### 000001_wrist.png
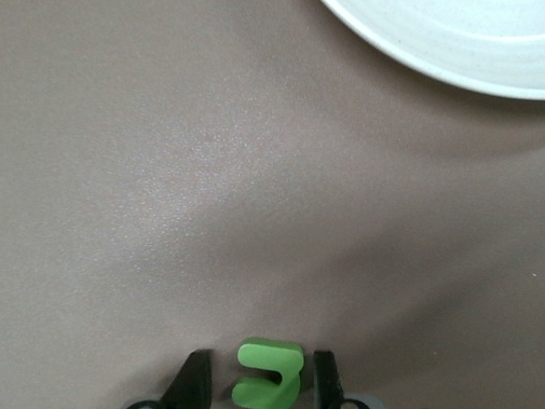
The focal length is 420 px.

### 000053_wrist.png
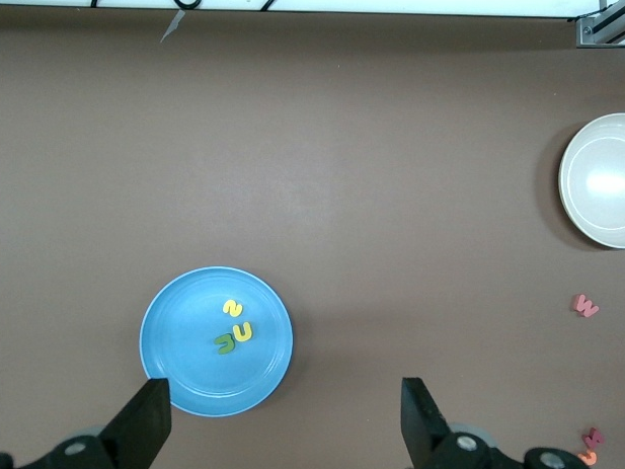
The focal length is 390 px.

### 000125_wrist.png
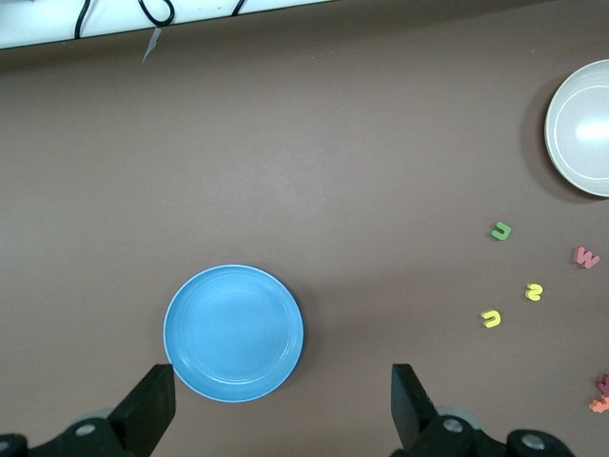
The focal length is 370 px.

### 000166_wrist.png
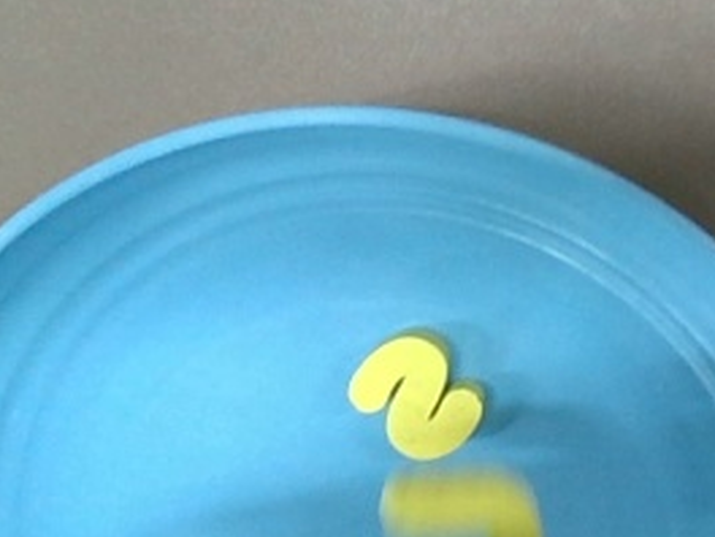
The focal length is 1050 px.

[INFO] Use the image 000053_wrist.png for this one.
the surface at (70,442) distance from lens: 4.0 inches
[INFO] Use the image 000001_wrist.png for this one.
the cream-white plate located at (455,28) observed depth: 5.9 inches
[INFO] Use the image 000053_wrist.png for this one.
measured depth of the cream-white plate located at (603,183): 22.8 inches
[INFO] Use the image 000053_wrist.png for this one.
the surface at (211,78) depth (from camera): 21.5 inches
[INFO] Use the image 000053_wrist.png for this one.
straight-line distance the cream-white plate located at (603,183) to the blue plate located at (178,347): 25.9 inches
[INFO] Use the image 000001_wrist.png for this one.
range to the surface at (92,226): 6.2 inches
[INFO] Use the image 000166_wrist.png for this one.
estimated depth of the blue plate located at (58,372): 8.6 inches
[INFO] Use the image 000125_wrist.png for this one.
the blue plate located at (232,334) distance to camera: 21.3 inches
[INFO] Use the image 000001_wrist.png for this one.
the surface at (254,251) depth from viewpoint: 6.2 inches
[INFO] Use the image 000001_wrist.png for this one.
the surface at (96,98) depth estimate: 6.3 inches
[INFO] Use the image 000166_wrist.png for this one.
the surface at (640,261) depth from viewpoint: 7.2 inches
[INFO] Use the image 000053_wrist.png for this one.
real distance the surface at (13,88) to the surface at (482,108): 25.8 inches
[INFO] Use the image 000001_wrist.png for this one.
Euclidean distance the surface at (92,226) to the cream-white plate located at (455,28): 6.0 inches
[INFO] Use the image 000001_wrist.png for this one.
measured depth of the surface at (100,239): 6.2 inches
